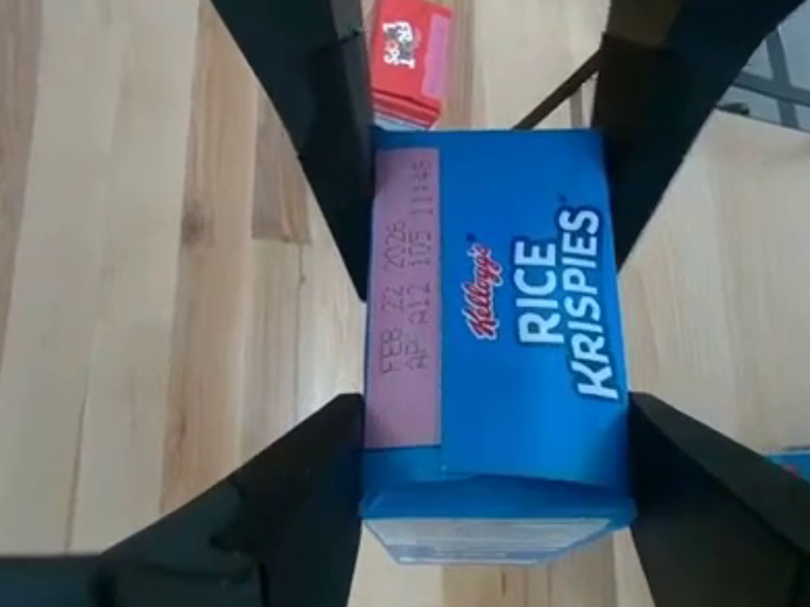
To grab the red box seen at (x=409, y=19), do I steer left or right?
Left.

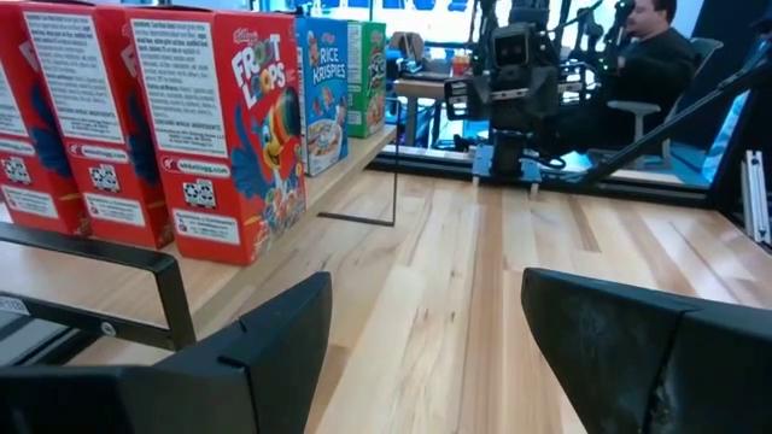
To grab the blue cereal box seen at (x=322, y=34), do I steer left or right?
Left.

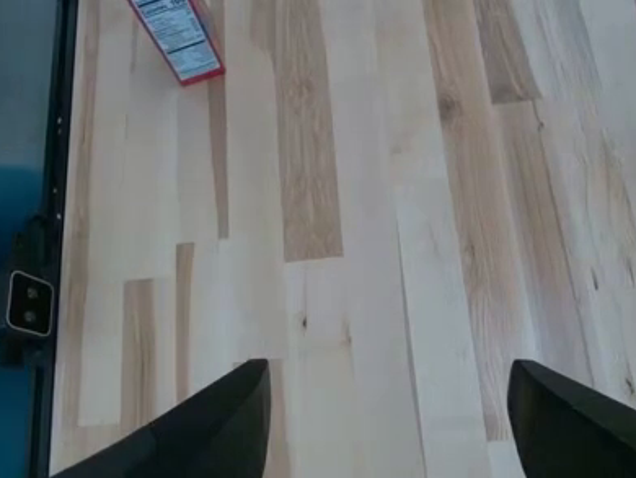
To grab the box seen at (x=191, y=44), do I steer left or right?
Left.

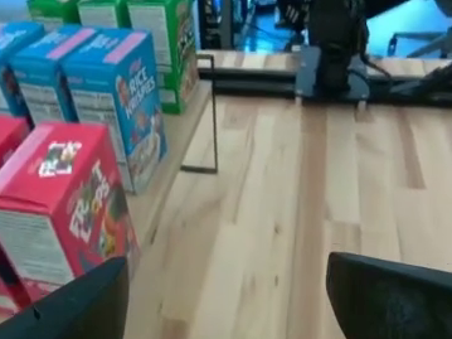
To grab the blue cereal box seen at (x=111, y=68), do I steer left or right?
Left.

